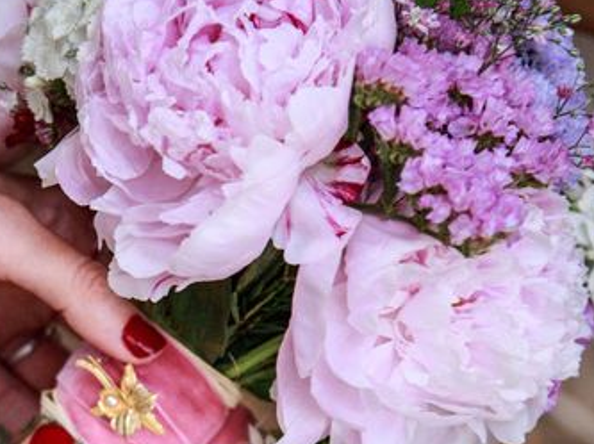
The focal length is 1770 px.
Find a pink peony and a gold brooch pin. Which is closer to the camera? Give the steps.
Pink peony: pixel (429, 348), depth ≈ 53.6 cm
Gold brooch pin: pixel (123, 400), depth ≈ 60.9 cm
Depths: 53.6 < 60.9
Answer: pink peony
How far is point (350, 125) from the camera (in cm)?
53.8
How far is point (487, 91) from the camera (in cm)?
51.7
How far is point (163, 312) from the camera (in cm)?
60.1
